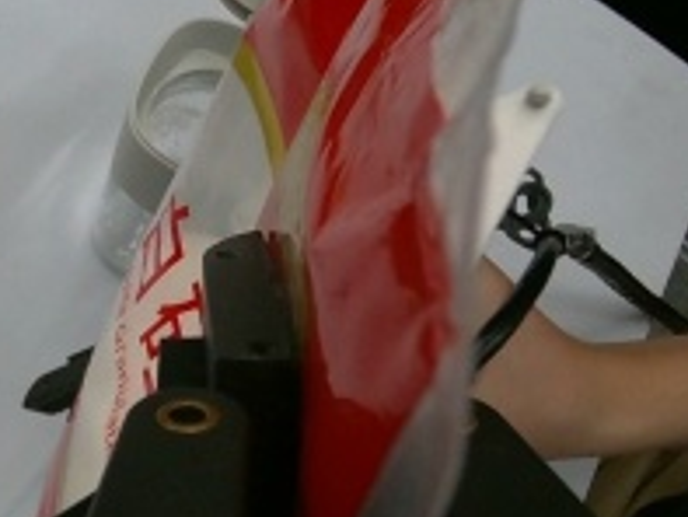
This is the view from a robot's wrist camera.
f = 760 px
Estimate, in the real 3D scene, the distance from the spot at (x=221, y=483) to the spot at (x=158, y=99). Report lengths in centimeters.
25.3

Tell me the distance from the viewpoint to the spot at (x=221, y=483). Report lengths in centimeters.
6.4

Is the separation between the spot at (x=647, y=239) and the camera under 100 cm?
Yes

